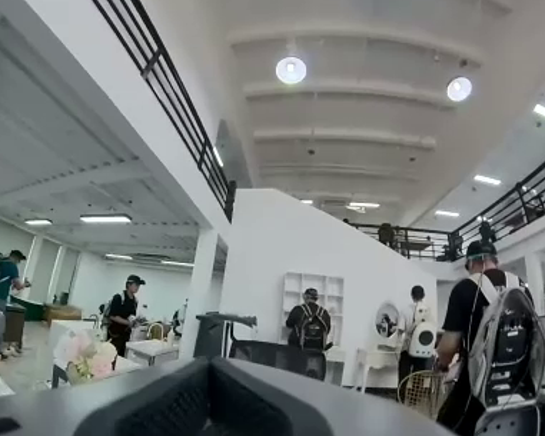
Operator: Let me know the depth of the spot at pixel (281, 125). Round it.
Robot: 676 centimeters
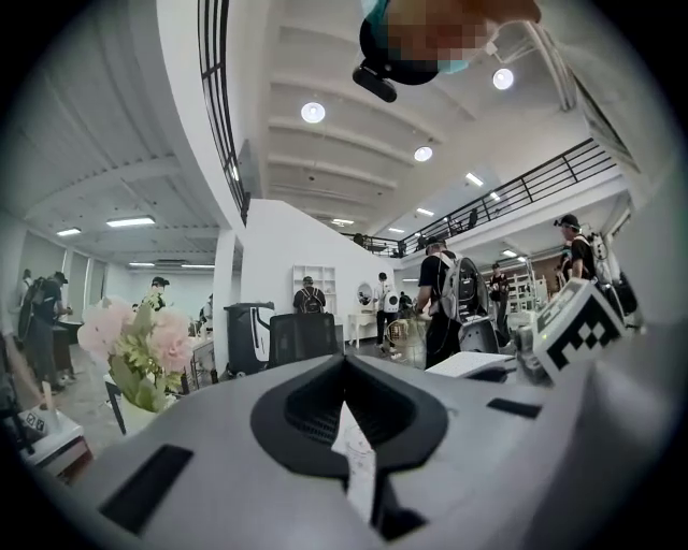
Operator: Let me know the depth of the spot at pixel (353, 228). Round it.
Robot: 1040 centimeters
